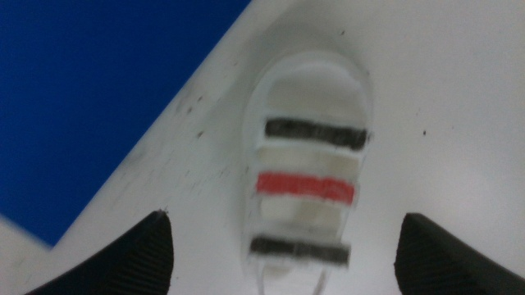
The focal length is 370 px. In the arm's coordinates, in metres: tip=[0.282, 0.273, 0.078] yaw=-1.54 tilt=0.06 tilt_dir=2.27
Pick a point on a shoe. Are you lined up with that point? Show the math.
Shoe: at (305, 175)
Where the gripper would land: (283, 195)
Gap right in the image ≈ 0.008 m
Gap up in the image ≈ 0.008 m
Image right, in the arm's axes = (cos(yaw), sin(yaw)) = (cos(-1.54), sin(-1.54)) = (0.031, -1.000)
Image up, in the arm's axes = (-sin(yaw), cos(yaw)) = (1.000, 0.031)
Move = gap right × image right + gap up × image up = 0.008 × (0.031, -1.000) + 0.008 × (1.000, 0.031) = (0.008, -0.008) m
Goal = tip + move = (0.282, 0.273) + (0.008, -0.008) = (0.290, 0.265) m
Distance to move = √(0.008² + (-0.008)²) = 0.011 m
Lined up (within 0.02 m)? 0.011 < 0.02, so yes
